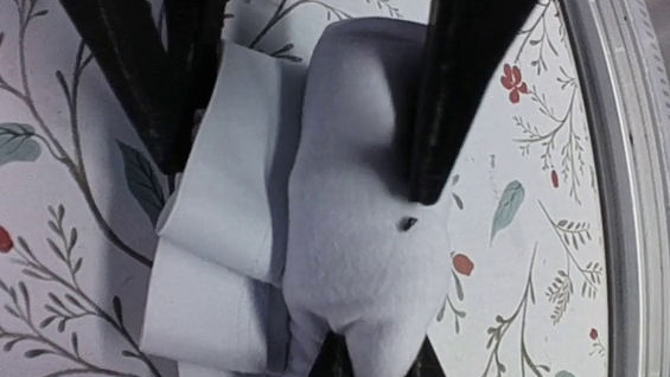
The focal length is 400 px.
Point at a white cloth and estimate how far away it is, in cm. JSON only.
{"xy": [368, 278], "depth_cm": 7.4}
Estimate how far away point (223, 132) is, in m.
0.085
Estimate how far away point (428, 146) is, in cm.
7.0
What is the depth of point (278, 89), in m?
0.096
